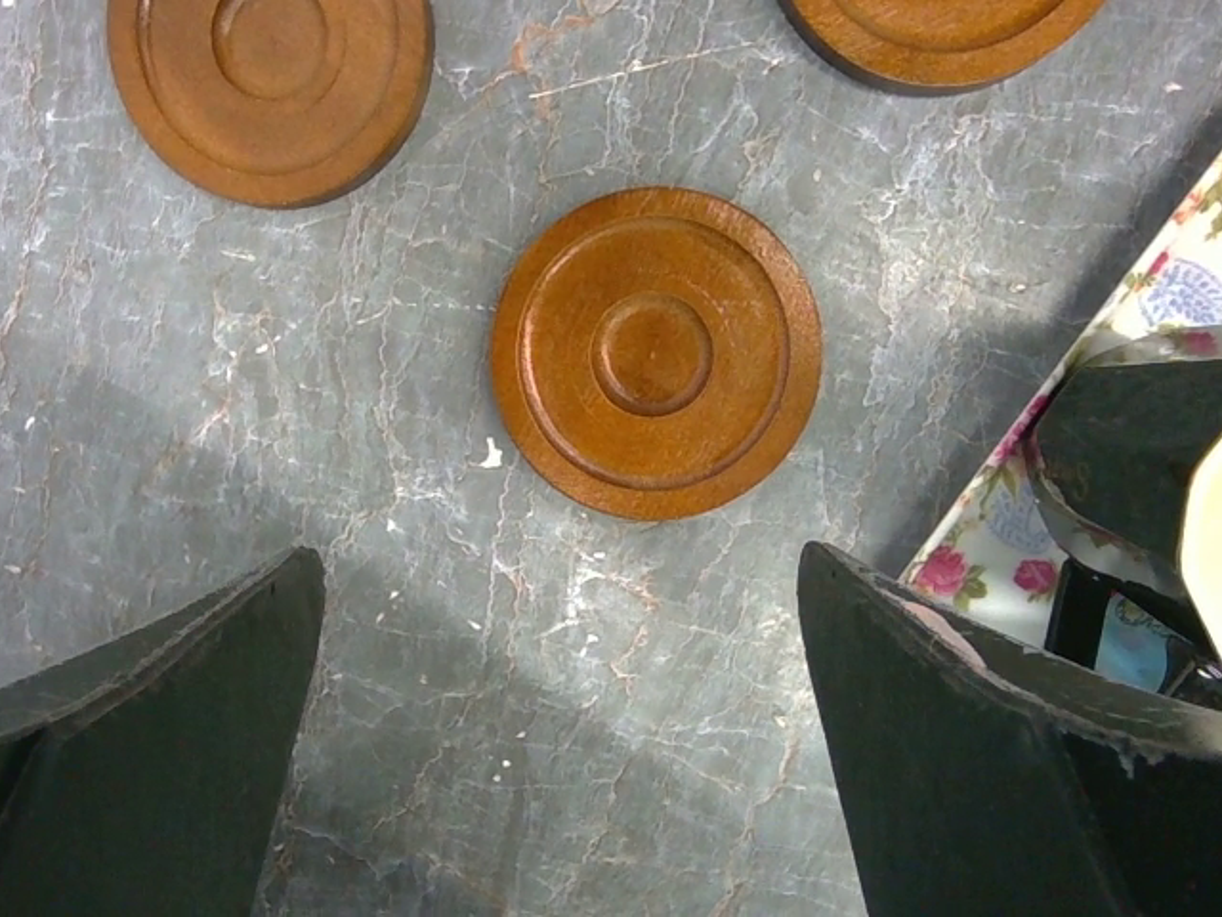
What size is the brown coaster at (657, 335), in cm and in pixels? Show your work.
Real span: about 10.8 cm
Edges: (655, 188), (655, 518)
Apparent span = 518 - 188 = 330 px
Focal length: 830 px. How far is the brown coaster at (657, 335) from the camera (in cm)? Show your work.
Depth = focal length * real span / apparent span = 830 * 10.8 / 330 = 27.2 cm
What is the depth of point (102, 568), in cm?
31.8
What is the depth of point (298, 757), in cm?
32.2
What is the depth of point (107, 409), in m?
0.307
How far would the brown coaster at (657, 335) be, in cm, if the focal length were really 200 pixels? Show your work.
Depth = focal length * real span / apparent span = 200 * 10.8 / 330 = 6.5 cm
